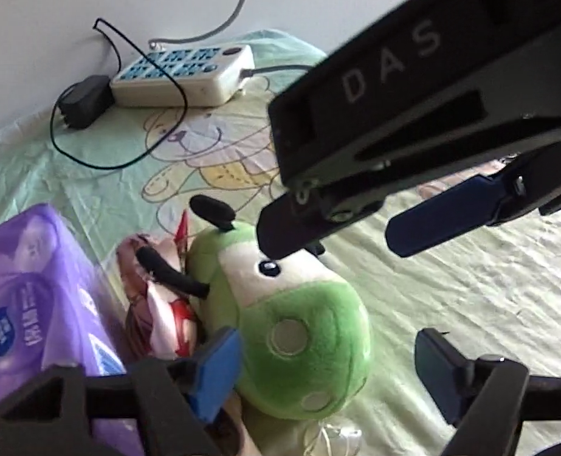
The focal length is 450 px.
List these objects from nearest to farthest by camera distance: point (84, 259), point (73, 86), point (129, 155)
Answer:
point (84, 259)
point (129, 155)
point (73, 86)

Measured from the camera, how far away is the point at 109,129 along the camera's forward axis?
456 millimetres

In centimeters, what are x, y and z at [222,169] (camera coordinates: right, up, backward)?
(-4.8, 4.7, -36.9)

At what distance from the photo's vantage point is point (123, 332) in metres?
0.200

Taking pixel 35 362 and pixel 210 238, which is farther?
pixel 210 238

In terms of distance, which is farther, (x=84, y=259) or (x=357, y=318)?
(x=84, y=259)

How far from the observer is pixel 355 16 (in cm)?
66.5

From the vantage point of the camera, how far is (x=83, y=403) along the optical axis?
0.080 m

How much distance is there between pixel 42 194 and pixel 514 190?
396 millimetres

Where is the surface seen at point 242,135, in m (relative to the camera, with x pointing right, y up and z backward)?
(-0.034, 0.082, -0.400)

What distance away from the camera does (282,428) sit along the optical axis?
7.95 inches

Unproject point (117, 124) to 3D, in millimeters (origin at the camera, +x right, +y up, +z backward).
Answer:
(-178, 110, -460)

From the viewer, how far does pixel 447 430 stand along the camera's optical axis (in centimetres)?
19.0

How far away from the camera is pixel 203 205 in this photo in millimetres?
210

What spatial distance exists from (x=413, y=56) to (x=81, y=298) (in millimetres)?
167

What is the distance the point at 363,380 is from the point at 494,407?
0.374 feet

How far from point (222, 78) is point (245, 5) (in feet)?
0.704

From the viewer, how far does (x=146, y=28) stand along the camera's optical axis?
529 millimetres

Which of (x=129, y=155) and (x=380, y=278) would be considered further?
(x=129, y=155)

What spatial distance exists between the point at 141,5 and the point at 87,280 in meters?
0.443

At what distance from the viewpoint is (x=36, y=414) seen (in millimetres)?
80

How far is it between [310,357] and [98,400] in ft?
0.310

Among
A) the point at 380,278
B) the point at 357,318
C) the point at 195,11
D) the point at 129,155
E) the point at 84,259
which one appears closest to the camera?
the point at 357,318
